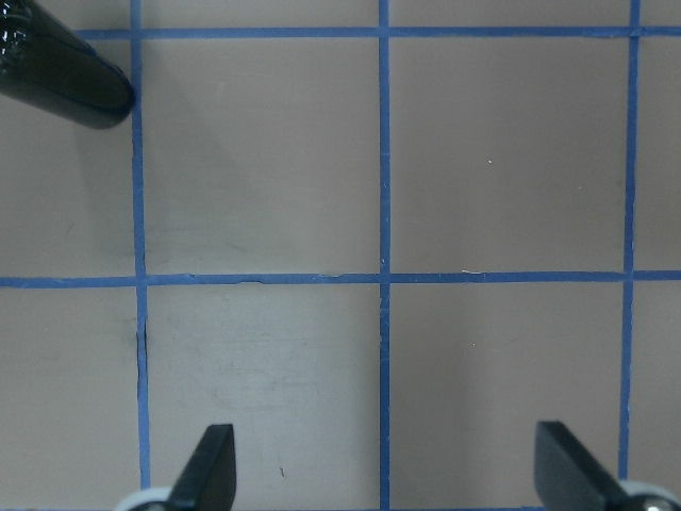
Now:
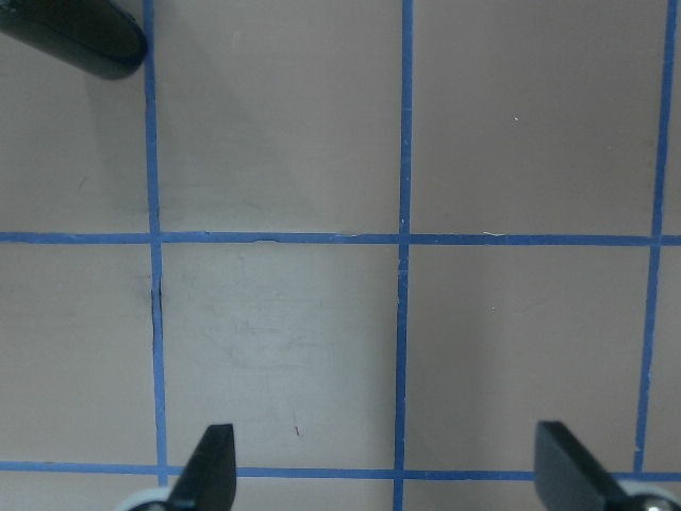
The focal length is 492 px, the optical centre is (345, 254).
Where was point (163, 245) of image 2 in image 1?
[149, 288]
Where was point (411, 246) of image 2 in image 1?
[392, 285]
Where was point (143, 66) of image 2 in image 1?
[130, 116]
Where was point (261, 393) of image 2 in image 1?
[246, 434]
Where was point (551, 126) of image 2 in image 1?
[523, 168]
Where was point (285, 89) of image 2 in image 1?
[268, 137]
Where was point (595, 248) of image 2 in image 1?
[570, 284]
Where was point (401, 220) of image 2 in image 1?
[382, 260]
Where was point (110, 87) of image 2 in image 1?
[98, 136]
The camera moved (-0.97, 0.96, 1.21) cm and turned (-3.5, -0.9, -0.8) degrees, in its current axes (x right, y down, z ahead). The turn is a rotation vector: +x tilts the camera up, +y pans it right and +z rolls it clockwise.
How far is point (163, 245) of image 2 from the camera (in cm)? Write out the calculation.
Same point in image 1: (149, 288)
Lens distortion: small
Without the rotation = (149, 288) rotated by (3.5, 0.9, 0.8) degrees = (158, 255)
Disparity in y = 255 - 245 = 10 px
Pixels from centre = 255 - 254 = 1 px
Depth = (focal length * move down - pixels from centre * move ahead) / disparity = (492 * 0.96 - 1 * 1.21) / 10 = (472.32 - 1.21) / 10 = 471.11 / 10 = 47.1 cm
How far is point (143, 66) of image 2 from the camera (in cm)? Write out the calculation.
Same point in image 1: (130, 116)
Lens distortion: small
Without the rotation = (130, 116) rotated by (3.5, 0.9, 0.8) degrees = (137, 81)
Disparity in y = 81 - 66 = 15 px
Pixels from centre = 81 - 254 = -173 px
Depth = (focal length * move down - pixels from centre * move ahead) / disparity = (492 * 0.96 - (-173) * 1.21) / 15 = (472.32 - (-209.33)) / 15 = 681.65 / 15 = 45.4 cm
